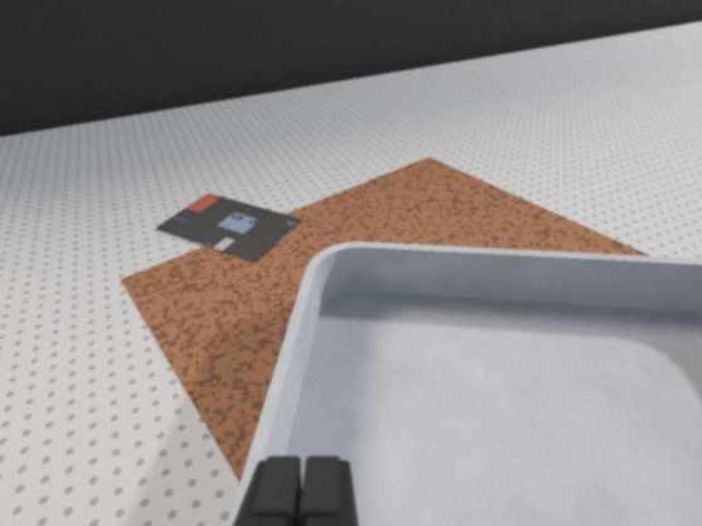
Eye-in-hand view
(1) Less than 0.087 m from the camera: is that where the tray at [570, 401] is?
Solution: no
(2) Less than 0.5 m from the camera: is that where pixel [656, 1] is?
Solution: no
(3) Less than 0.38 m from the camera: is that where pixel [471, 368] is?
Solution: yes
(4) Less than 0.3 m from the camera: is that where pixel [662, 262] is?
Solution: yes
